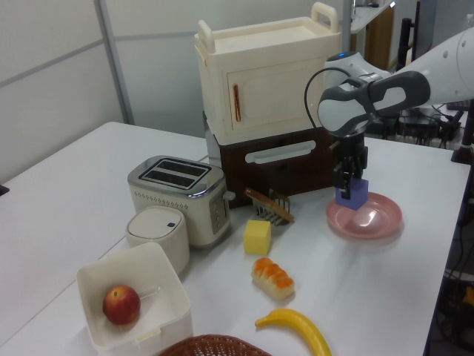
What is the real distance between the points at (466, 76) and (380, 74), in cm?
25.3
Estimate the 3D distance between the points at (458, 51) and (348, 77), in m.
0.295
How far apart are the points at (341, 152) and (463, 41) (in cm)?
42.1
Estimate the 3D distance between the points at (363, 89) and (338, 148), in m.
0.267
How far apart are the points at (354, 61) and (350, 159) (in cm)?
24.7
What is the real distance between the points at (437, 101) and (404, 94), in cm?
5.4
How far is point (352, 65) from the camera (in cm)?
94.9
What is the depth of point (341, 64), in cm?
95.7
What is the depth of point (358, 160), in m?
1.106
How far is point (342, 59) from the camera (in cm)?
95.5
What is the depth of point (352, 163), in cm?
108.7
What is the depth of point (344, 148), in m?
1.058
